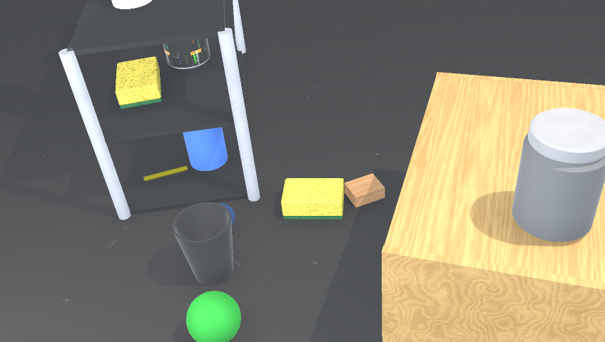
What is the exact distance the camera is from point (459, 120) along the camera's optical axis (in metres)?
0.723

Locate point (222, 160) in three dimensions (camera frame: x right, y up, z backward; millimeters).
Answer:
(-135, 18, -1037)

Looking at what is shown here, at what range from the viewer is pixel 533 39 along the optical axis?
131.3 centimetres

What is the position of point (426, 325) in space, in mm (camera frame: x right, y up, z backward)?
(124, -154, -610)

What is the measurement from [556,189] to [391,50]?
0.861 meters

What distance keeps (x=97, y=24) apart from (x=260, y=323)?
0.468 meters

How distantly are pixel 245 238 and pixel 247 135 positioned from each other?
15.2 centimetres

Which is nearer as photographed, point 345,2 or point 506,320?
point 506,320

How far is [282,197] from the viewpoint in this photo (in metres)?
0.916

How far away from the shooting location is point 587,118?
523 millimetres

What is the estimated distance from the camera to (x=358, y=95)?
119.3 centimetres

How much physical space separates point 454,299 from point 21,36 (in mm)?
1389

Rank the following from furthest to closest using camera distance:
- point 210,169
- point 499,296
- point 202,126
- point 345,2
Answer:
1. point 345,2
2. point 210,169
3. point 202,126
4. point 499,296

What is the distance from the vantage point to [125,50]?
1101 mm

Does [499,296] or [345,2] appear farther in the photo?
[345,2]

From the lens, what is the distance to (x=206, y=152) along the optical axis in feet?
3.306

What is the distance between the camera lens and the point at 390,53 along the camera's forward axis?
131.7cm

